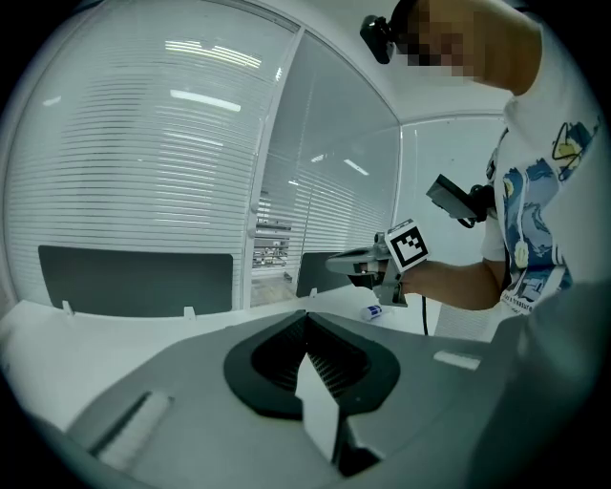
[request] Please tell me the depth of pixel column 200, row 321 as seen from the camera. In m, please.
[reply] 0.411 meters
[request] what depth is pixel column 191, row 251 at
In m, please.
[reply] 0.412 meters
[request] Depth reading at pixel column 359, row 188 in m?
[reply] 0.866 meters
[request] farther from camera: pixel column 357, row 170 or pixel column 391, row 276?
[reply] Pixel column 357, row 170
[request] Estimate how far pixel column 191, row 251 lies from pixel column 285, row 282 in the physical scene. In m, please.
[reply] 0.418 meters
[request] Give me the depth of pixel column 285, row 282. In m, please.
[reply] 0.665 meters
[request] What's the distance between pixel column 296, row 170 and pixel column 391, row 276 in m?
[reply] 0.561 meters
